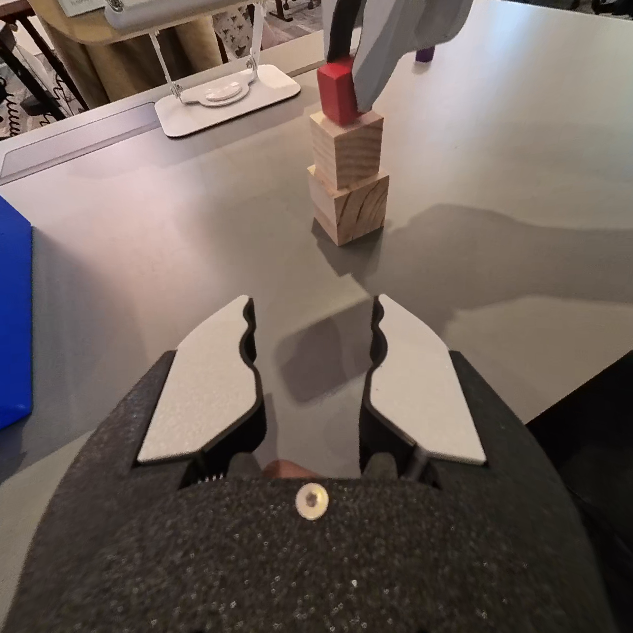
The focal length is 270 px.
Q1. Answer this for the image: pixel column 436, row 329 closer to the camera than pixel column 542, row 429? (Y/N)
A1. Y.

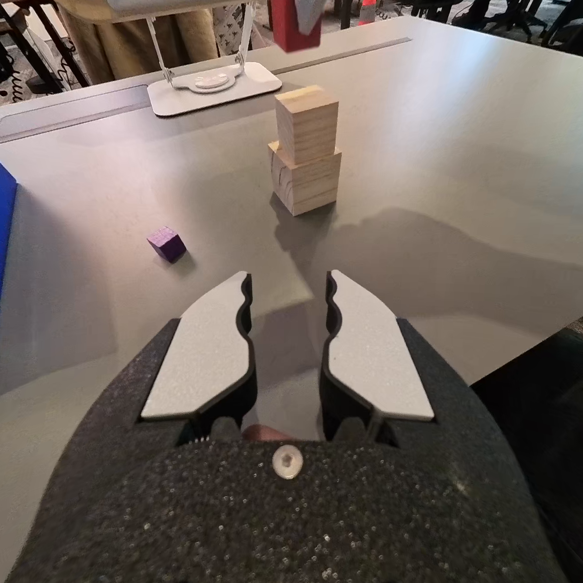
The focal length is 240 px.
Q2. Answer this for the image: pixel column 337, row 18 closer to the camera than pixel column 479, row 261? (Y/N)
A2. N.

